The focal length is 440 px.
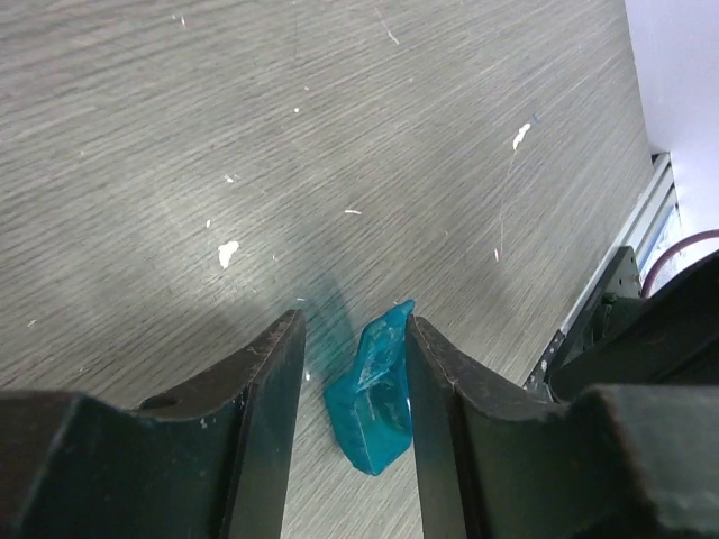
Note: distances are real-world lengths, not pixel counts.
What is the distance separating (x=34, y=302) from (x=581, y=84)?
0.420 m

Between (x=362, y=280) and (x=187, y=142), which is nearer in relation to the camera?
(x=187, y=142)

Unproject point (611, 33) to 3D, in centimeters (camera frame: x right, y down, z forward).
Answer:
(24.9, -23.5, 42.9)

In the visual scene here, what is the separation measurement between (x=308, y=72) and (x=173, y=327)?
119 mm

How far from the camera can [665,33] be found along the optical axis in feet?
1.587

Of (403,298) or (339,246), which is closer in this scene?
(339,246)

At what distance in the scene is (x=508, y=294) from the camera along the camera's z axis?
0.296m

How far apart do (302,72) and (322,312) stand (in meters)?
0.103

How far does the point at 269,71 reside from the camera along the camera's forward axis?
0.175 m

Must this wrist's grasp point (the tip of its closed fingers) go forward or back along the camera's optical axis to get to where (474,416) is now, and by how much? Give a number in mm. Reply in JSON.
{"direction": "back", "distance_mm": 86}

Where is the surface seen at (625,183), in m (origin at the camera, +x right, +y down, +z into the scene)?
(0.276, -0.091, 0.453)

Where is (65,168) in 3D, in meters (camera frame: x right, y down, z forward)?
(-0.088, -0.031, 0.130)

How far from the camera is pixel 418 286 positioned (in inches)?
9.26

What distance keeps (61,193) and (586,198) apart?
0.389m

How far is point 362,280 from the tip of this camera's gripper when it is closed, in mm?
60

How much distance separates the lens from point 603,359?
0.573ft

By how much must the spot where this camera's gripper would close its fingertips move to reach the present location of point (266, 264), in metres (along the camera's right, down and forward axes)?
(-0.035, -0.020, 0.025)

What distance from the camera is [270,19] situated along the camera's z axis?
176 millimetres

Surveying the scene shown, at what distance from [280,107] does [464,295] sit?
150 millimetres

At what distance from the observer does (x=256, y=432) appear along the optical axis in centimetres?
7.9

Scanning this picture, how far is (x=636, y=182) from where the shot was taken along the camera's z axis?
47.7cm

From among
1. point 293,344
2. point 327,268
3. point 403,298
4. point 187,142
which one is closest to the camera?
point 293,344

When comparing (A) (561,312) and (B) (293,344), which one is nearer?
(B) (293,344)

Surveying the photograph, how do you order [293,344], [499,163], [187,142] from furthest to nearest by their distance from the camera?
[499,163] → [187,142] → [293,344]

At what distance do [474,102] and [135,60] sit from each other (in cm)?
19.6

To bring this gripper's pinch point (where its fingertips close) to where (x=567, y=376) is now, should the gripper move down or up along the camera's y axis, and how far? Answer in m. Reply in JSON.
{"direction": "down", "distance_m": 0.027}

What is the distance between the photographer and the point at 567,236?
35.9 cm
